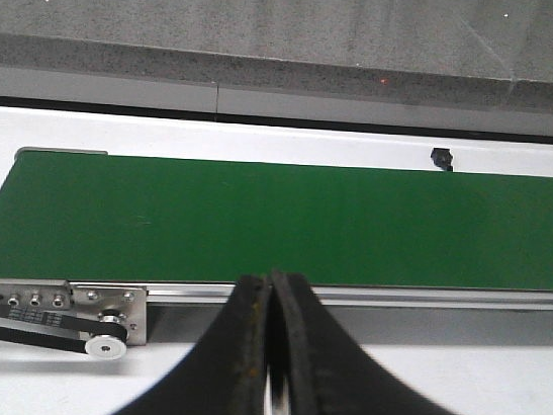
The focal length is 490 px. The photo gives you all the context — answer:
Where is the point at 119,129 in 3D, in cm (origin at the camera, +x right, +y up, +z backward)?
(-19.3, 9.7, -60.7)

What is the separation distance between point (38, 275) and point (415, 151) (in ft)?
1.574

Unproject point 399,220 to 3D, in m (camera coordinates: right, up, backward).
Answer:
(0.107, -0.011, -0.433)

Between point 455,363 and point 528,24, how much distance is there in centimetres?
63.1

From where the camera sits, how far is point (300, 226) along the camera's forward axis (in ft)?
1.353

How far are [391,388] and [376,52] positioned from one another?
62.5 cm

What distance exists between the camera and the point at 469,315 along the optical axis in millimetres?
454

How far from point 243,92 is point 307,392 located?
0.583m

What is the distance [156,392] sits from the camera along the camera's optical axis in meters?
0.069

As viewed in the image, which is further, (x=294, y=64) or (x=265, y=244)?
(x=294, y=64)

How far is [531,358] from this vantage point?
1.400ft

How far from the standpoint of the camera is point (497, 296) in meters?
0.385

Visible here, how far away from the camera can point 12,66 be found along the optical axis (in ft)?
1.923

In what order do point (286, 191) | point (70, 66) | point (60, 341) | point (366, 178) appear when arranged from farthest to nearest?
1. point (70, 66)
2. point (366, 178)
3. point (286, 191)
4. point (60, 341)

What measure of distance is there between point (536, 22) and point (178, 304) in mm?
771

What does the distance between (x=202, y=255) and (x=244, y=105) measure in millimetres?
315

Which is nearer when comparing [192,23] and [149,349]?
[149,349]

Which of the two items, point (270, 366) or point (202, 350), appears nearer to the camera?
point (202, 350)

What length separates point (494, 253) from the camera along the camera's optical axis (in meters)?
0.414

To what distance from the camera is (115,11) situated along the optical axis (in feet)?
2.098

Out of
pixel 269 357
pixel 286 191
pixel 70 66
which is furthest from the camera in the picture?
pixel 70 66

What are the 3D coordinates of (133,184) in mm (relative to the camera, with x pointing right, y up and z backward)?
(-123, 20, -426)

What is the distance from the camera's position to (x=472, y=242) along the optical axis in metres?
0.422
